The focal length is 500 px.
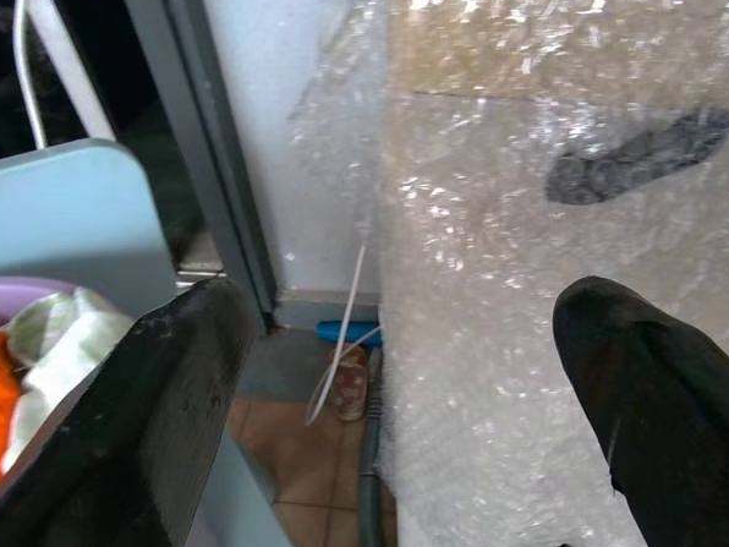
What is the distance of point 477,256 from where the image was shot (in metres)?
0.182

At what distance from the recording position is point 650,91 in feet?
0.455

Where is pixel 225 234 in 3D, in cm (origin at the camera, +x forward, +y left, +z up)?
(86.1, 23.8, 6.7)

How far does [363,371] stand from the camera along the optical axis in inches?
36.24

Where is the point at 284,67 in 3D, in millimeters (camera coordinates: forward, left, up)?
(732, 117, 301)

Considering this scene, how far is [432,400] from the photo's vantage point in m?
0.243

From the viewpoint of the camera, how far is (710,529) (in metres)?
0.060

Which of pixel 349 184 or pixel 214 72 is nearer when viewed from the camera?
pixel 349 184

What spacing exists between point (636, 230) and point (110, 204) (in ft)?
1.297

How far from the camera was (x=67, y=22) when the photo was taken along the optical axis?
2.527ft

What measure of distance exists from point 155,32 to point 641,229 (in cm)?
67.5

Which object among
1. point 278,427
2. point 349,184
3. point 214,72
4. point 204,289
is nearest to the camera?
point 204,289

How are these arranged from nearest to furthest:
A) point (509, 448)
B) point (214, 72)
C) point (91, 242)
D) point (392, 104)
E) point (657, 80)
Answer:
point (657, 80), point (392, 104), point (509, 448), point (91, 242), point (214, 72)

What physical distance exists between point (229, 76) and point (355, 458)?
655 millimetres

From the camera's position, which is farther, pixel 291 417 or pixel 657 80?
pixel 291 417

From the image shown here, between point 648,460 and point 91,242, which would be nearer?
point 648,460

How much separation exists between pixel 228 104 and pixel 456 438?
26.69 inches

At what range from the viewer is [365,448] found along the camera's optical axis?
0.862m

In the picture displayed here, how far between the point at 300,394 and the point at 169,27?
628 millimetres

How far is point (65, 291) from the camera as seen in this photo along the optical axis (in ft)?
1.114

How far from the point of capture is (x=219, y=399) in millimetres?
86

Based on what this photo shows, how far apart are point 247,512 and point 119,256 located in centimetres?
29.6

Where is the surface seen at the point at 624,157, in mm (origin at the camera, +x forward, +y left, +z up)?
(149, -79, 36)
